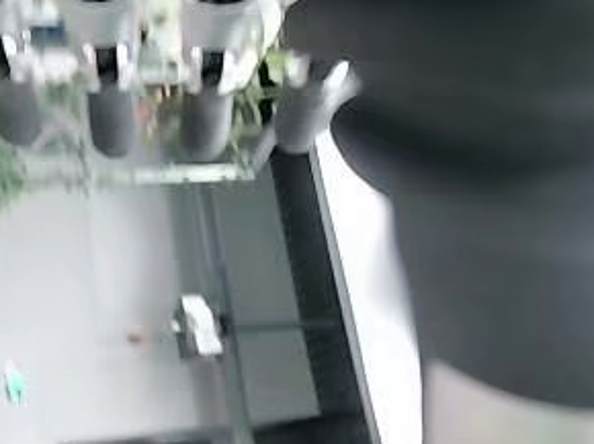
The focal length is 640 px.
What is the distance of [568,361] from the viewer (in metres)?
0.075

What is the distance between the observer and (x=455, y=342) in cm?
8.1

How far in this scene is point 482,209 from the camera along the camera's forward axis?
0.071m

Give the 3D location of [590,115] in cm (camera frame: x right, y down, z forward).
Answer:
(2.5, -0.9, 6.3)

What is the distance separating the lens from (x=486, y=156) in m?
0.068

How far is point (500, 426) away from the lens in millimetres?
85

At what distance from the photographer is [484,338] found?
0.078 metres

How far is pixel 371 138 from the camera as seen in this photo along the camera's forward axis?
0.077 meters

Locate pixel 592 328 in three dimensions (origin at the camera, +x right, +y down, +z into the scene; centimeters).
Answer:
(3.0, 1.2, 7.3)

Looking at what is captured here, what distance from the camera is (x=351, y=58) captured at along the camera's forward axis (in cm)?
7.5

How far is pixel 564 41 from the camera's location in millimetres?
61

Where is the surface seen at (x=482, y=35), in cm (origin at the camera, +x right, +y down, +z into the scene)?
(1.5, -1.6, 6.4)
